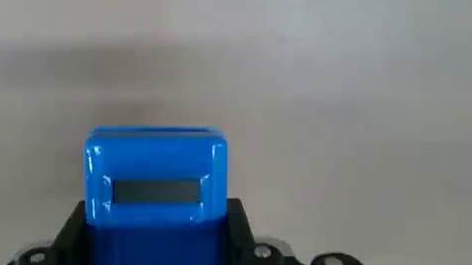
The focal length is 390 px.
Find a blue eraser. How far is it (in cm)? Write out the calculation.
Pixel: (154, 190)
Endpoints: (87, 220), (225, 220)
Size in pixels = 225 − 87 = 138 px
Actual size ≈ 4.8 cm
Depth = focal length × actual size / size in pixels = 390 × 4.8 / 138 = 13.6 cm
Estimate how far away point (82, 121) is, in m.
0.293
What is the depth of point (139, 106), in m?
0.290
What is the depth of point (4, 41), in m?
0.290
